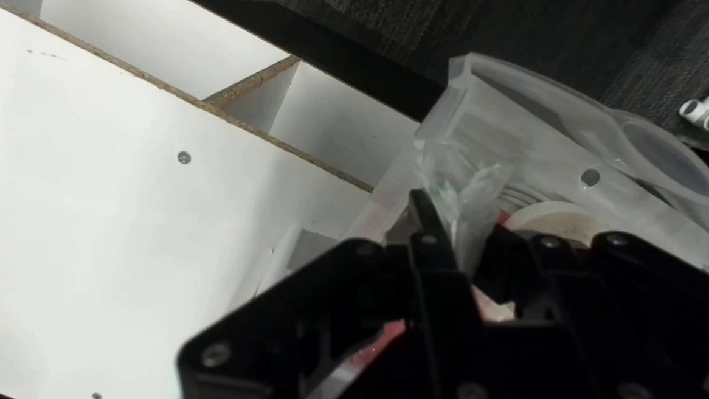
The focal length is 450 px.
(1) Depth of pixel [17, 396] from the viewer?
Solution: About 35.7 centimeters.
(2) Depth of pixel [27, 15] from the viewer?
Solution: About 24.8 centimeters.
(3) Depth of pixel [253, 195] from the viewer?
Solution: About 27.6 centimeters.
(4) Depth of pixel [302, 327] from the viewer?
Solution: About 9.5 centimeters.
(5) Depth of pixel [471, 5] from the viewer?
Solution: About 95.7 centimeters.
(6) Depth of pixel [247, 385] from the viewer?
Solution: About 8.3 centimeters.
